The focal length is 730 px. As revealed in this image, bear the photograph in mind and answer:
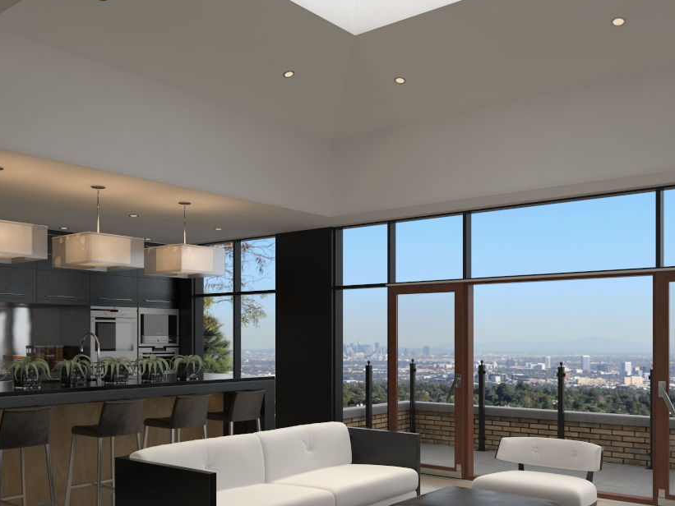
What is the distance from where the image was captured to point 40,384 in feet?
17.4

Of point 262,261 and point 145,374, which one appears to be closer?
point 145,374

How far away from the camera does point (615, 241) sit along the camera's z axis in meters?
6.62

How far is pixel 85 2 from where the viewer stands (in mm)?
5076

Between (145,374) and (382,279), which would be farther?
(382,279)

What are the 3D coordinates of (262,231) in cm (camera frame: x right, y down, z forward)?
(-91, -26, 885)

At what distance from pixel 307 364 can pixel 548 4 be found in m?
4.70

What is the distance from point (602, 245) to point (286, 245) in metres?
3.75

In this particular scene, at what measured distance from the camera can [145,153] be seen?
599 centimetres

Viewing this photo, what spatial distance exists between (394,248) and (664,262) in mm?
2782

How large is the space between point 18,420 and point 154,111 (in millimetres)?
2737

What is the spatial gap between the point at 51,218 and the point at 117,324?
75.4 inches

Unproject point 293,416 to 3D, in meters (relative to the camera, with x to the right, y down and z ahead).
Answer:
(-0.54, 1.97, 8.61)

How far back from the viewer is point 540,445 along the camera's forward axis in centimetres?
546

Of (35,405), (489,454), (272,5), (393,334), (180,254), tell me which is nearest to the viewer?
(35,405)

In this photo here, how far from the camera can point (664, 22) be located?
18.0 ft

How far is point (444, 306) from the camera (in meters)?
7.52

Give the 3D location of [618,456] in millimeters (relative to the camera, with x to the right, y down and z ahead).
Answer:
(3187, 2301, 8114)

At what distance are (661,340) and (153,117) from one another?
4644 millimetres

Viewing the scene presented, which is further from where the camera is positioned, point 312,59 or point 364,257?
point 364,257

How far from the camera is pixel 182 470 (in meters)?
3.67

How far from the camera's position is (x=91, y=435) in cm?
539

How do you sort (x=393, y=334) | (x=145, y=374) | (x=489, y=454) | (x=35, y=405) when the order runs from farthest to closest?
(x=489, y=454), (x=393, y=334), (x=145, y=374), (x=35, y=405)
